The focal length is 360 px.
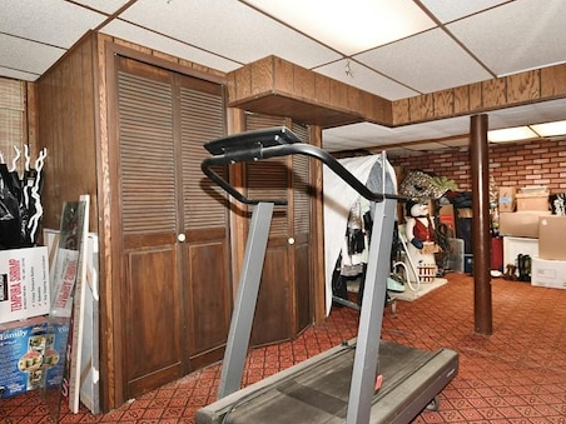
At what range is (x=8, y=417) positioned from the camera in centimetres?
258

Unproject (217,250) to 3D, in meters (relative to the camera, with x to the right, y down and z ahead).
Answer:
(-0.55, 0.33, 3.14)

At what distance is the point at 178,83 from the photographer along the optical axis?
2886 mm

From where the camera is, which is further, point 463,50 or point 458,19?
point 463,50

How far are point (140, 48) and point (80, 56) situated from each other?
1.31 ft

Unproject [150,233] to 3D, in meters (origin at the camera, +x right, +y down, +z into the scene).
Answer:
(-0.97, 0.16, 2.74)

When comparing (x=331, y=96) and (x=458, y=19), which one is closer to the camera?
(x=458, y=19)

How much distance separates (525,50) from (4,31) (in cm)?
368

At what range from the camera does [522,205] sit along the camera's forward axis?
19.4ft

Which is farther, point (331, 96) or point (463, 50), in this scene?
point (331, 96)

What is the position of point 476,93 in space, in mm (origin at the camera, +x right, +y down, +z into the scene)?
(1971, -1208, 3422)

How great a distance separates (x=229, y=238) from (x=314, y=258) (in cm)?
118

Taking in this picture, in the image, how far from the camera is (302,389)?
7.23 feet

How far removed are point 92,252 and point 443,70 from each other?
3197mm

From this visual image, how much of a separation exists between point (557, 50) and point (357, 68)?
158 centimetres

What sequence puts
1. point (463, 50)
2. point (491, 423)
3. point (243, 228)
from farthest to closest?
point (243, 228) → point (463, 50) → point (491, 423)

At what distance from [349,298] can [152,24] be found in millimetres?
3981

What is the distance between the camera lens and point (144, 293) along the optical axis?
8.88 ft

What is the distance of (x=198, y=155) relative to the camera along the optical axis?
9.87 ft

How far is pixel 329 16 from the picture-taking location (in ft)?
7.19

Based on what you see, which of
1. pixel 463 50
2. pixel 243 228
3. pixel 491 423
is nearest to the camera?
pixel 491 423

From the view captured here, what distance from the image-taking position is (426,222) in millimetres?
5510

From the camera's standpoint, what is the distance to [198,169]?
3.03 meters
